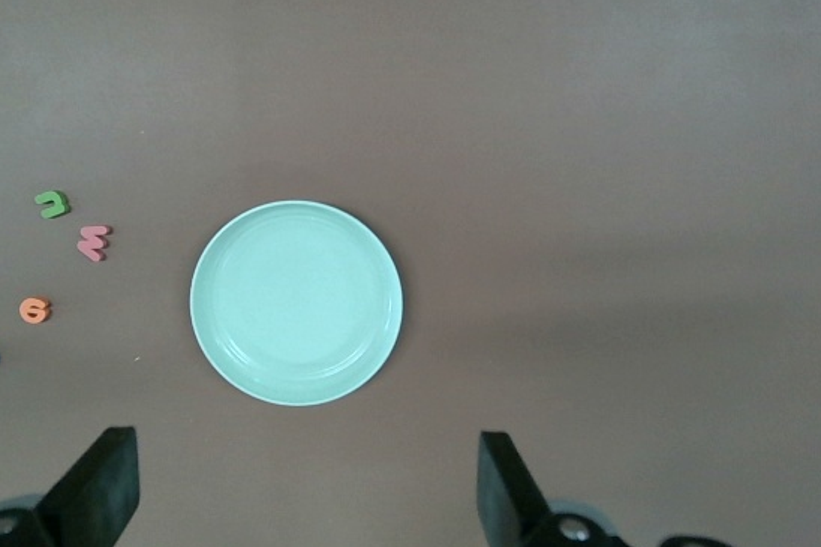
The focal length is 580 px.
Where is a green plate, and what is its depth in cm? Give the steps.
Position in the image: (298, 304)
Edge pixels: (189, 303), (403, 303)
Apparent size = 403 - 189 = 214 px
Real size ≈ 20.0 cm
Depth = focal length × real size / apparent size = 580 × 20.0 / 214 = 54.2 cm
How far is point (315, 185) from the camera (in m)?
0.55
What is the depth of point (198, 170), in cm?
54.5
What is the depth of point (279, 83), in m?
0.53
